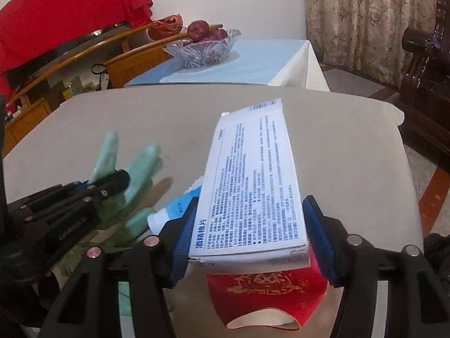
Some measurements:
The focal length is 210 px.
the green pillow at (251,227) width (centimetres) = Green pillow not found.
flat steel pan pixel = Not in frame.
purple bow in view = No.
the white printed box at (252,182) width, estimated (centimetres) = 5.4
